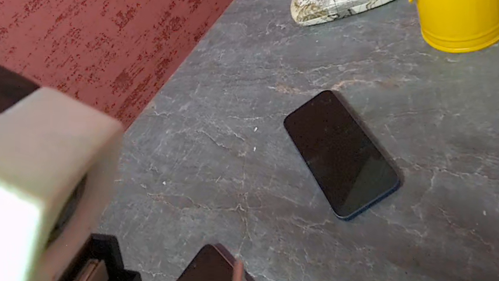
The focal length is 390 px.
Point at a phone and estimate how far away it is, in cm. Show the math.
Pixel: (353, 172)
Edge pixels: (310, 171), (367, 135)
Apparent size = sqrt((367 - 310)**2 + (171 - 135)**2) = 67 px
Real size ~ 7.0 cm
Depth = focal length * real size / apparent size = 390 * 7.0 / 67 = 40.7 cm
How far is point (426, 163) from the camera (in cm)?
37.7
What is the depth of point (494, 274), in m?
0.300
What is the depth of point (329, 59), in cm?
52.4
